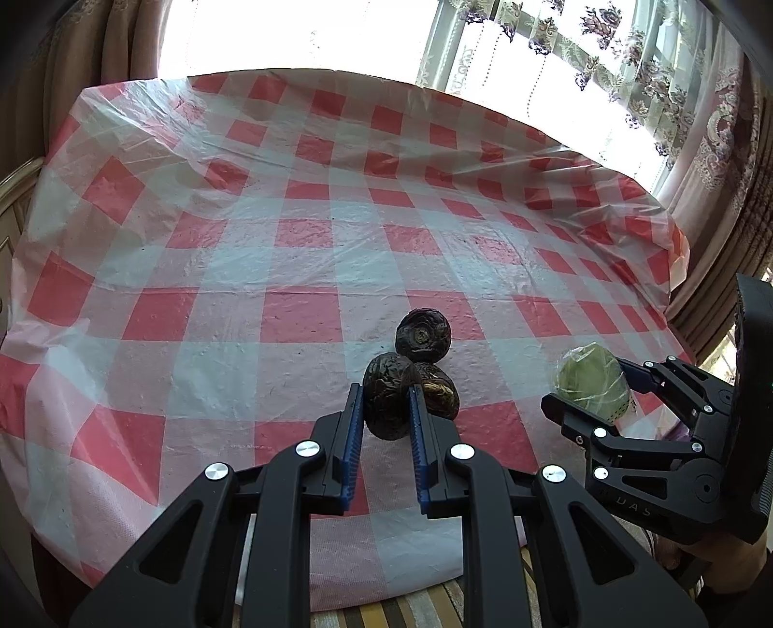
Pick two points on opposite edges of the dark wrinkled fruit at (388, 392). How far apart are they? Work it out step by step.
Actual size ≈ 3.7 cm
Edge pixels: (378, 437), (398, 354)
Size in the image = √((398 - 378)² + (437 - 354)²) = 85 px
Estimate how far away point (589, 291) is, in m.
0.344
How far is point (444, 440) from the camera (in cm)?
8.6
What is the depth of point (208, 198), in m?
0.275
